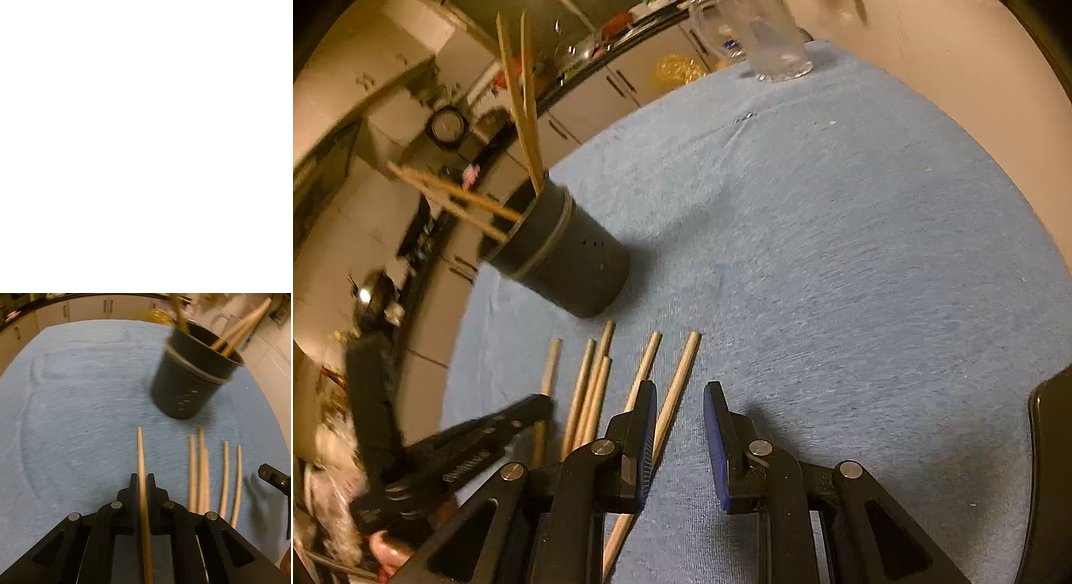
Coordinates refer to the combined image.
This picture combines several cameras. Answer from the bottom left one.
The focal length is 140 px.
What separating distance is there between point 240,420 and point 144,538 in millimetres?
234

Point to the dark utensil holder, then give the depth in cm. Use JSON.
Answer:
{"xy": [191, 380], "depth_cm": 10.8}

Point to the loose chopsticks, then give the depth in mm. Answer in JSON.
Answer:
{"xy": [201, 472], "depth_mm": 141}

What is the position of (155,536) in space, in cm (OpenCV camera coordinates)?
(1.0, 9.2, 10.6)

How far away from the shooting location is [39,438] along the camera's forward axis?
0.398 feet

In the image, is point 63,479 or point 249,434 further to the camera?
point 249,434

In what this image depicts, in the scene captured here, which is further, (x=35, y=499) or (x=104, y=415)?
(x=104, y=415)

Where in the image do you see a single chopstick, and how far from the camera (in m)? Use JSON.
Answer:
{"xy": [140, 454], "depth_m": 0.137}

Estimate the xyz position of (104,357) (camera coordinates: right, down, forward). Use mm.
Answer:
(-69, -138, 197)

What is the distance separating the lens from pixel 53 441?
0.124 metres

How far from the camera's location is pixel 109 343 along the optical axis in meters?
0.222

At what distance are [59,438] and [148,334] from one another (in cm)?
31.9

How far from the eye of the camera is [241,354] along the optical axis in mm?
462

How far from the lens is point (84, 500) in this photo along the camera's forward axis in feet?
0.356

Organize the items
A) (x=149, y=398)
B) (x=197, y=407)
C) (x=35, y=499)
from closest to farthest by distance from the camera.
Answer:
(x=35, y=499)
(x=197, y=407)
(x=149, y=398)

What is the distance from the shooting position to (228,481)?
0.143 m

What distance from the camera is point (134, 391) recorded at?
17.4 cm

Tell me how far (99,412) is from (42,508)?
12.4 centimetres

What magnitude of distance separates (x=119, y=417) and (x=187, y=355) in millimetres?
98

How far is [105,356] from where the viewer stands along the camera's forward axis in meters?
0.200

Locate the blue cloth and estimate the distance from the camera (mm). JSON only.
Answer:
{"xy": [65, 404], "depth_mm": 146}
